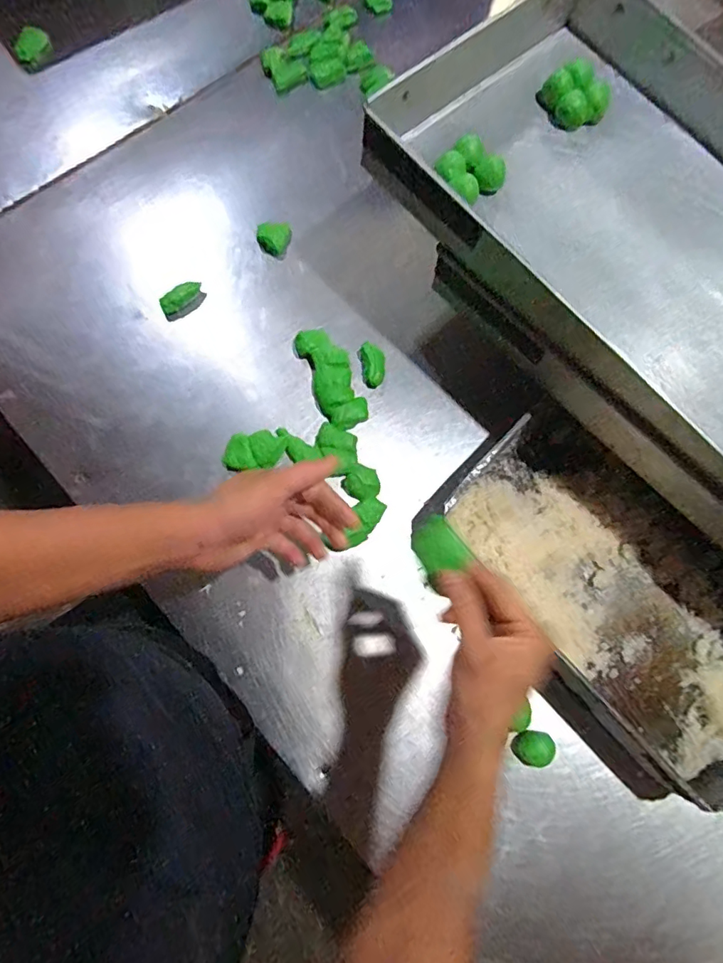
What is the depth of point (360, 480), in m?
0.550
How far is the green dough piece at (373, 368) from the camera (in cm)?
60.5
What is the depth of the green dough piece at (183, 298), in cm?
61.1
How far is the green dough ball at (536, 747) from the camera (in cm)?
49.5
